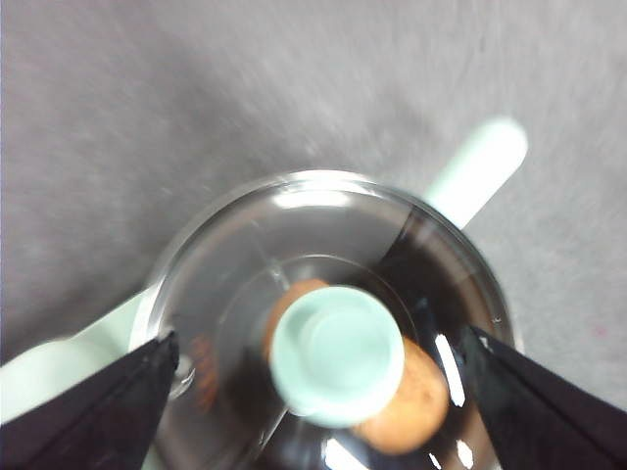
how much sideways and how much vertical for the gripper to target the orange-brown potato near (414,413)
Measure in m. right 0.041 and down 0.072
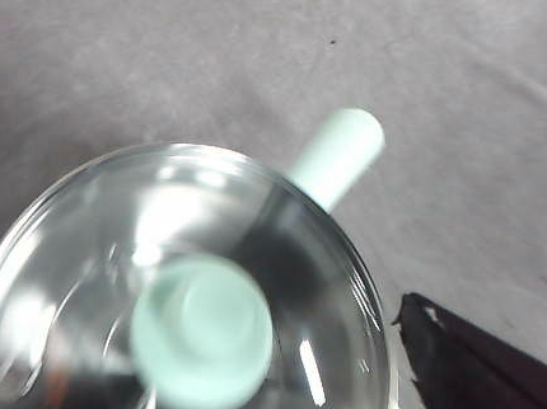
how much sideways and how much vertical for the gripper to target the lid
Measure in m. left 0.003 and down 0.032
